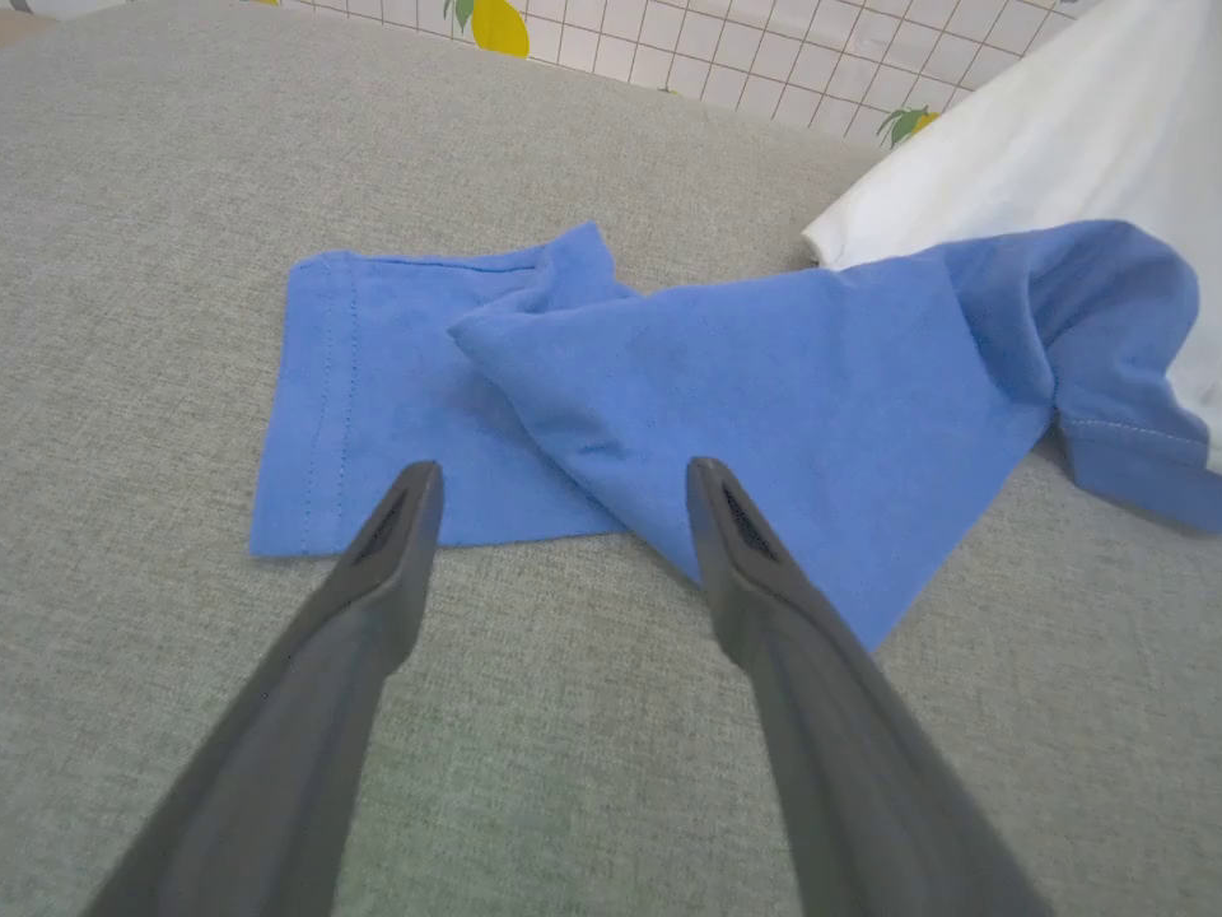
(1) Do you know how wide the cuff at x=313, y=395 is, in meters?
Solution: 0.021
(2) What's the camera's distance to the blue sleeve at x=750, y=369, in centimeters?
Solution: 17.4
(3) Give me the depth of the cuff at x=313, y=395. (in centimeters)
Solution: 17.2
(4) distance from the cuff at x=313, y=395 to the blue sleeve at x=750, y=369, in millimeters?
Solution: 122
